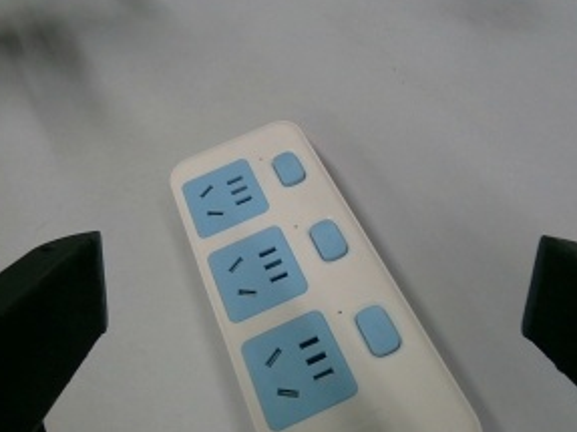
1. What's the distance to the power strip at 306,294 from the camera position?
The camera sees the power strip at 306,294 at a depth of 17.4 centimeters.
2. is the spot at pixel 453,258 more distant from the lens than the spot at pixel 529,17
No
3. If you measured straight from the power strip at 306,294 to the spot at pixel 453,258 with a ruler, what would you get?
As the crow flies, the power strip at 306,294 to the spot at pixel 453,258 is 7.5 centimeters.
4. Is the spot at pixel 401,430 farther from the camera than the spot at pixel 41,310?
Yes
